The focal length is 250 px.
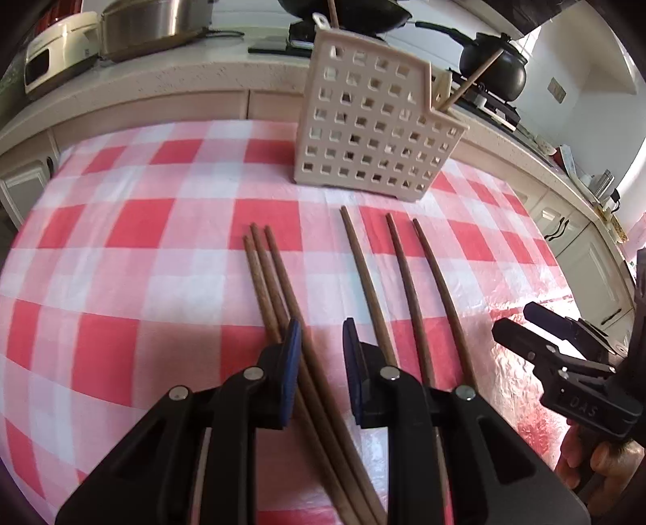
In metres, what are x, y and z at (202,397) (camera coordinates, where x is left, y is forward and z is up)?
(0.041, 0.069, -0.045)

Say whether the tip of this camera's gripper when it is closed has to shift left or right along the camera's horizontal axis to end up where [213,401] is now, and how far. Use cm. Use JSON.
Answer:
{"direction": "left", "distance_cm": 3.6}

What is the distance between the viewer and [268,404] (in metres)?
0.07

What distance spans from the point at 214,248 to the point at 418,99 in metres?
0.20

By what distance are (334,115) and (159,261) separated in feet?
0.57

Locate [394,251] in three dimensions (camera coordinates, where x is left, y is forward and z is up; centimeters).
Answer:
(-6.3, 20.8, 1.2)

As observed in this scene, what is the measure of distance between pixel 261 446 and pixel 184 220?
6.83 inches

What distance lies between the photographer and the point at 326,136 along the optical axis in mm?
188

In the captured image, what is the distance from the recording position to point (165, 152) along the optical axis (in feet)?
0.74

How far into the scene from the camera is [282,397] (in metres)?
0.07

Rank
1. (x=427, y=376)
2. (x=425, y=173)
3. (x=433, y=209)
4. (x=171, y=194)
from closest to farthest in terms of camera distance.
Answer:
(x=427, y=376) → (x=171, y=194) → (x=425, y=173) → (x=433, y=209)

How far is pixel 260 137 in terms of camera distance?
10.81 inches

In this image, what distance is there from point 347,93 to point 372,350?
0.577 feet

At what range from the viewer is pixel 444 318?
0.18 m

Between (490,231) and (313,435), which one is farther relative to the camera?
(490,231)

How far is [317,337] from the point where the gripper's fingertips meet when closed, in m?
0.02

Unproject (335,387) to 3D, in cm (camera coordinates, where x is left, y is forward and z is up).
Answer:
(-0.8, 13.5, -7.2)

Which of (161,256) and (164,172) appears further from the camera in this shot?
(164,172)

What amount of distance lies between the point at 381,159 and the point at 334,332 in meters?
0.16

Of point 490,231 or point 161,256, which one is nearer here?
point 161,256

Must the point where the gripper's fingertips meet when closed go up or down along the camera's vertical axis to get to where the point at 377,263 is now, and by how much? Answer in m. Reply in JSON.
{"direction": "up", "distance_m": 0.036}

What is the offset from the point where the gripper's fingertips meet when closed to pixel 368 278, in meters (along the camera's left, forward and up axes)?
(-0.034, 0.051, 0.025)

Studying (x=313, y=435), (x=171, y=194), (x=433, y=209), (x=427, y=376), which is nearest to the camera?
(x=313, y=435)

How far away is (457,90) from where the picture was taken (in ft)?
0.60

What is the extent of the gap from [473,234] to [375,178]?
0.14m

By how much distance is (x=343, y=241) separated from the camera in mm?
202

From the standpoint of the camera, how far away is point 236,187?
0.21 metres
